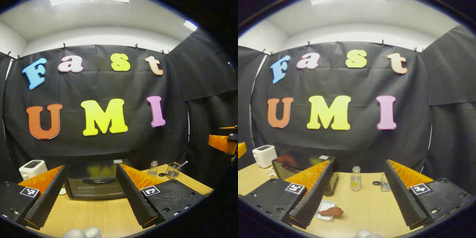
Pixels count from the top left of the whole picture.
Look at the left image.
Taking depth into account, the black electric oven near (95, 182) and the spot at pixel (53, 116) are five hundred eighty-three millimetres apart.
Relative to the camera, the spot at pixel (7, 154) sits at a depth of four hundred twelve millimetres.
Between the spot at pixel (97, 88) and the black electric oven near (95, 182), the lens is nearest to the black electric oven near (95, 182).
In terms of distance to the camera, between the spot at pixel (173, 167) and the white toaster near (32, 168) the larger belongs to the spot at pixel (173, 167).
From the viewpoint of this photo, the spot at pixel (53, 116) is six hundred forty millimetres away.
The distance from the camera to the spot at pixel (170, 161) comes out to eight hundred forty-four millimetres.
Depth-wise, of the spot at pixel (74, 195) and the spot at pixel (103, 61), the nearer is the spot at pixel (74, 195).
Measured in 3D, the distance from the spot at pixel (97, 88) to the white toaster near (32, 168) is seven hundred fifty-nine millimetres.
